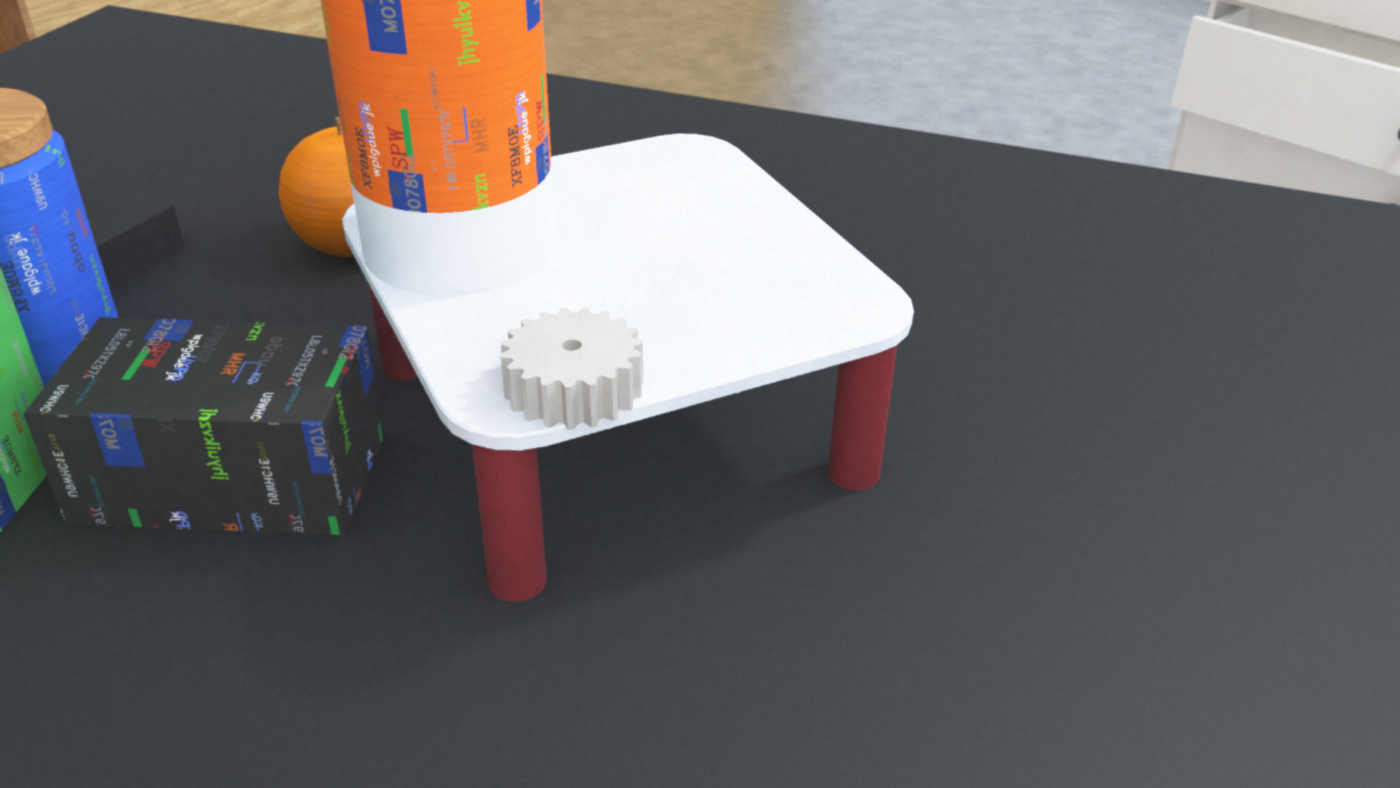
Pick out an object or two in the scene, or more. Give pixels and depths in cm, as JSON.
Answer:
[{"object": "box", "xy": [211, 425], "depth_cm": 51.9}]

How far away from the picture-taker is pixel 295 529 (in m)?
0.55

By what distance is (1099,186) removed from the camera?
84.2 centimetres

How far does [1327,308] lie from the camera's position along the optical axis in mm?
721

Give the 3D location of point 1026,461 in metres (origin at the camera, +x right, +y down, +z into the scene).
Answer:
(0.158, 0.033, 0.603)

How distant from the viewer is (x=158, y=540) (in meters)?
0.55

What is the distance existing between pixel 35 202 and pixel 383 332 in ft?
0.55

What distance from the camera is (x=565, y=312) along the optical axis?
495 millimetres

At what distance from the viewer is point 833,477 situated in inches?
23.11

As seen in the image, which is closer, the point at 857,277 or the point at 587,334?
the point at 587,334

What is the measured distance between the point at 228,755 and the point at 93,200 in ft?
1.58

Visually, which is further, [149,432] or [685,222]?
[685,222]

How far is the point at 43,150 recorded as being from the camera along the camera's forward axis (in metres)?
0.58

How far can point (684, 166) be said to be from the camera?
647 mm

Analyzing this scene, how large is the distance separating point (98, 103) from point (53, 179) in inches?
15.37

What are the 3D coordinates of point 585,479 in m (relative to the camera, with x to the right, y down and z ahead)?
(-0.054, 0.040, 0.587)

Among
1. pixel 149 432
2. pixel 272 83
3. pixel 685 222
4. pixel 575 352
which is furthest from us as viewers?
pixel 272 83

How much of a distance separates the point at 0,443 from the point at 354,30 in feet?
0.81
